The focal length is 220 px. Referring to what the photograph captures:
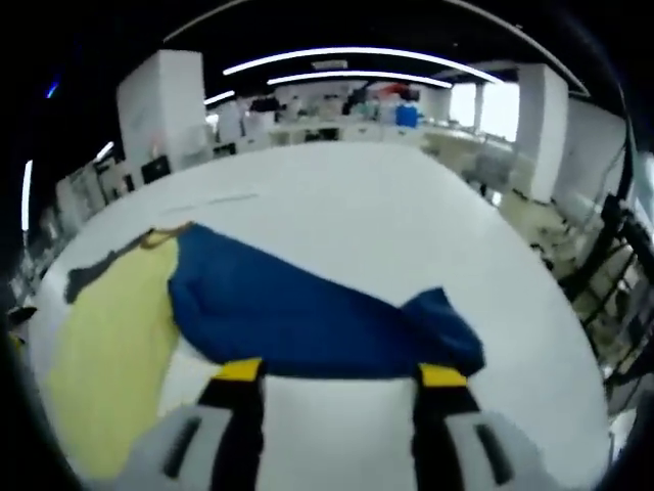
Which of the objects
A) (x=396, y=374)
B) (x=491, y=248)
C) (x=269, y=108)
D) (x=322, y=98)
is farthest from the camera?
(x=322, y=98)

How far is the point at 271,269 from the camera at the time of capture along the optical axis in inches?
8.26

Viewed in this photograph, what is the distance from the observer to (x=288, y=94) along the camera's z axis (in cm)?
477.4

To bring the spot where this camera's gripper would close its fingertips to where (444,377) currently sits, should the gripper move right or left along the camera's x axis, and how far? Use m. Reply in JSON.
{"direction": "right", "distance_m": 0.040}

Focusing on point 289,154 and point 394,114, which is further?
point 394,114

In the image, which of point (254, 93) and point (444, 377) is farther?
point (254, 93)

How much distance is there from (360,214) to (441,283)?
15.4 cm

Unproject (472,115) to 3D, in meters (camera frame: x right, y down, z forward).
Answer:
(3.640, -3.979, 3.770)

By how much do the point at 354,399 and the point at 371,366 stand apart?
26 mm

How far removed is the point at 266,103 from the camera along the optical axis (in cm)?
312.7

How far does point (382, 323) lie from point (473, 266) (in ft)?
0.429

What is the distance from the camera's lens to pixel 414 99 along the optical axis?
352.8cm

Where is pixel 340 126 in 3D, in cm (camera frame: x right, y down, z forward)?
(5.5, -139.8, 184.2)

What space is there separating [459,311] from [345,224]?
172 mm

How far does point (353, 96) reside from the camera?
182.42 inches

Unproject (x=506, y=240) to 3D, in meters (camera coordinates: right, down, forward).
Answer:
(0.243, -0.034, 0.233)

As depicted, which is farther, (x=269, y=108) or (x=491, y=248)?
(x=269, y=108)

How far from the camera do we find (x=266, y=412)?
0.108 meters

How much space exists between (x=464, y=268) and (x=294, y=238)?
0.645 feet

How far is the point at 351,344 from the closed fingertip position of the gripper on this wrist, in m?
0.016

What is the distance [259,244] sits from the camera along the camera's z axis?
249mm

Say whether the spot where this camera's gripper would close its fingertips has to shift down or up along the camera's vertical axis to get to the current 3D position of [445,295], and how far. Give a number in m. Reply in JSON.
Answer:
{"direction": "up", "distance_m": 0.030}

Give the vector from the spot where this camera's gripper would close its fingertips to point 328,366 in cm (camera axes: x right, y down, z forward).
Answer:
(-1.6, 1.2, 0.4)

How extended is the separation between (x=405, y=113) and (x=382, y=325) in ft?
8.079

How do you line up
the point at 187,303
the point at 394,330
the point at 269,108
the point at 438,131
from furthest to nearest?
the point at 269,108 → the point at 438,131 → the point at 187,303 → the point at 394,330

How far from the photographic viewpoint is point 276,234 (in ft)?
0.870

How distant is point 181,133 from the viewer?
6.110ft
